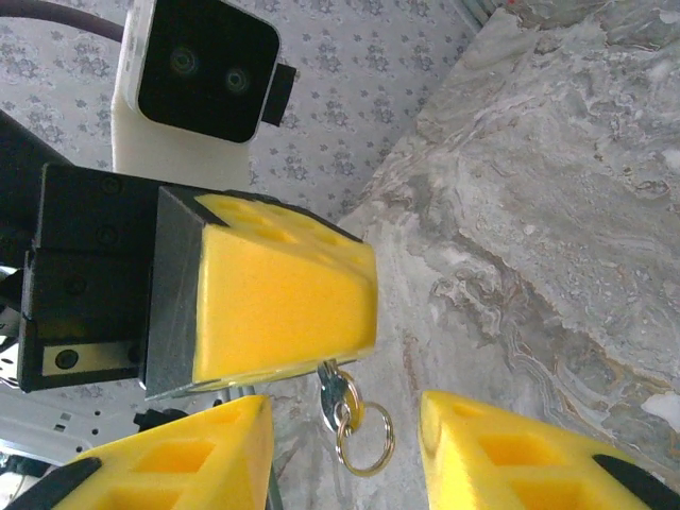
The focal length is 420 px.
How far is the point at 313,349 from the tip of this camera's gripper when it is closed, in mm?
19

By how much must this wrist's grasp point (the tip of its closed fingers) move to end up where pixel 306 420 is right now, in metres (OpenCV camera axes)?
(-0.041, 0.151, 0.375)

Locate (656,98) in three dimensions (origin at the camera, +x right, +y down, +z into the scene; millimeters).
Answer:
(261, -130, 340)

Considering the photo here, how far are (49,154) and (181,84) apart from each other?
9.1 centimetres

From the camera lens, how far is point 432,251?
45.9cm

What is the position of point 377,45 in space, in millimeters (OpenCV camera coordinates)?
(61, -354, 695)

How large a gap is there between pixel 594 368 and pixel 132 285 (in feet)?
0.897

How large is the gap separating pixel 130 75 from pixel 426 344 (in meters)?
0.331

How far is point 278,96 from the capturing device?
0.158 meters

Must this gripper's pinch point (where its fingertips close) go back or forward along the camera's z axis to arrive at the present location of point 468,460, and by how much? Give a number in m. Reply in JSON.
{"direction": "back", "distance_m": 0.031}

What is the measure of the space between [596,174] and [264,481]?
0.365 m

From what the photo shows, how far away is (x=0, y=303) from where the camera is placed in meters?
0.197

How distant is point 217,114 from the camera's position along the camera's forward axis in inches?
5.53

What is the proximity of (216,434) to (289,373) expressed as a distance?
0.107 ft

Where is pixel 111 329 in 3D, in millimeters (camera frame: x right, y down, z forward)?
(-72, 23, 128)

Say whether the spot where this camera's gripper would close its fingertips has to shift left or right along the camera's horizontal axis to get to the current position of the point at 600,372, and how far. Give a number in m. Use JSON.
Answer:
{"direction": "right", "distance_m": 0.164}

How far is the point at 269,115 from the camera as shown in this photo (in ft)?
0.516

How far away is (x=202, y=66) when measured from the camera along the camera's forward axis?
0.432ft

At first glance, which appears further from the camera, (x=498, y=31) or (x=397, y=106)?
(x=397, y=106)

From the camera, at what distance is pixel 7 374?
0.225 metres

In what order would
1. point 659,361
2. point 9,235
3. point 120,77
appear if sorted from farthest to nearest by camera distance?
point 659,361
point 9,235
point 120,77

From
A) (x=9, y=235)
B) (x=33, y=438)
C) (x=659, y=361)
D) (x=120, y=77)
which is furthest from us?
(x=33, y=438)

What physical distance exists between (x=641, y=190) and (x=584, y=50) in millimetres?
225

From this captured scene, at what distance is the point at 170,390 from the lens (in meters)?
0.101

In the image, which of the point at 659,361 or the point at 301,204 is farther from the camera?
the point at 301,204

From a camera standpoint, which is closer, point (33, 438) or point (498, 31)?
point (33, 438)

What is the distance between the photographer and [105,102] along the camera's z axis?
58.4cm
